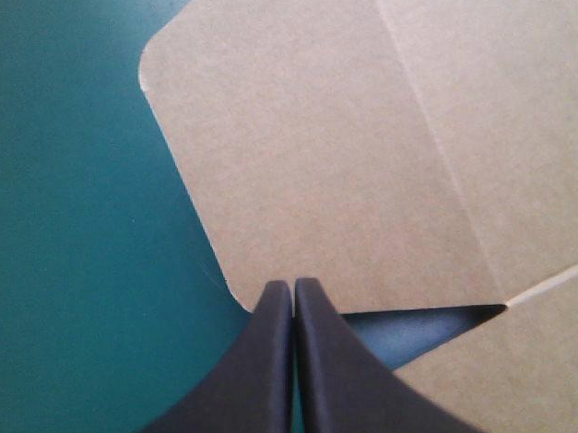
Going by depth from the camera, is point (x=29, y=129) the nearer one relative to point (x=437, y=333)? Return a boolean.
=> False
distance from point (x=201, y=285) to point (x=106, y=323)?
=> 50 millimeters.
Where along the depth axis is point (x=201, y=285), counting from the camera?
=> 224 millimeters.
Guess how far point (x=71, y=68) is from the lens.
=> 259 millimeters.
